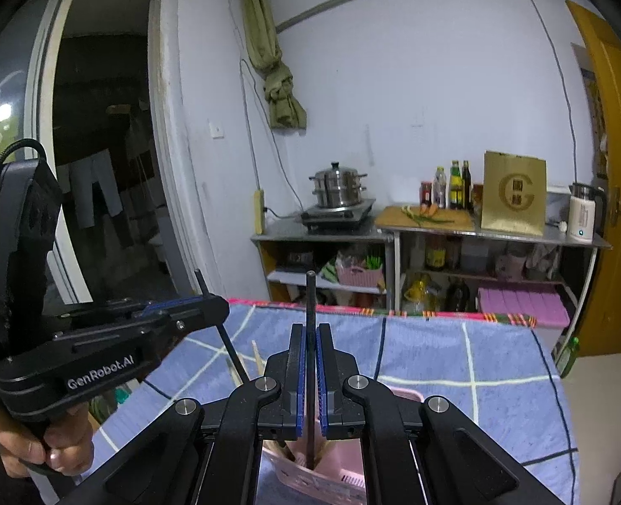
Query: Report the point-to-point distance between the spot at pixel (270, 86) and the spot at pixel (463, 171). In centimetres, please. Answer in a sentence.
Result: The spot at pixel (270, 86) and the spot at pixel (463, 171) are 120.1 centimetres apart.
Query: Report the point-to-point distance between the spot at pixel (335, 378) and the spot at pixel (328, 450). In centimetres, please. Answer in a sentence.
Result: The spot at pixel (335, 378) and the spot at pixel (328, 450) are 17.9 centimetres apart.
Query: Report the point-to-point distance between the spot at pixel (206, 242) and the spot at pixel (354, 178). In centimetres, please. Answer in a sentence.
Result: The spot at pixel (206, 242) and the spot at pixel (354, 178) are 78.2 centimetres apart.
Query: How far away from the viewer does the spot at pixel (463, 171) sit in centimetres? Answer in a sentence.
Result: The picture puts the spot at pixel (463, 171) at a depth of 114.6 centimetres.
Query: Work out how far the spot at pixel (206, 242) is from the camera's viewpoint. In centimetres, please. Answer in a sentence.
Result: The camera's distance to the spot at pixel (206, 242) comes out to 115.0 centimetres.
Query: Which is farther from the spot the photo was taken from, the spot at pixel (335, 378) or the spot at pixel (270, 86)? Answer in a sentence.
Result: Comparing the spot at pixel (270, 86) and the spot at pixel (335, 378), the more distant object is the spot at pixel (270, 86).
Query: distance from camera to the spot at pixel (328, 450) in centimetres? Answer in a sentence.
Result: The z-distance from the camera to the spot at pixel (328, 450) is 18.9 centimetres.
